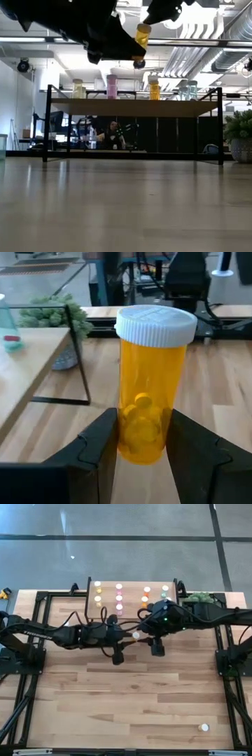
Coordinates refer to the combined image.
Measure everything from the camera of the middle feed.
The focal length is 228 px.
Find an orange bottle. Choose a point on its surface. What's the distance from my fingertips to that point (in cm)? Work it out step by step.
Where the fingertips would meet: pixel (145, 419), depth ≈ 11.0 cm
Orange bottle: pixel (147, 388), depth ≈ 8.2 cm
Forward = object depth − fingertip depth = 8.2 − 11.0 = -2.8 cm
Right of the fingertips ≈ -0.2 cm
Down from the fingertips ≈ -1.6 cm
Straight-line distance = √(forward² + right² + down²) = √((-2.8)² + (-0.2)² + (-1.6)²) = 3.2 cm
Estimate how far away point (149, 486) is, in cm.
28.0
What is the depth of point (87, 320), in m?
0.610
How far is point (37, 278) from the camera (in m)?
3.838
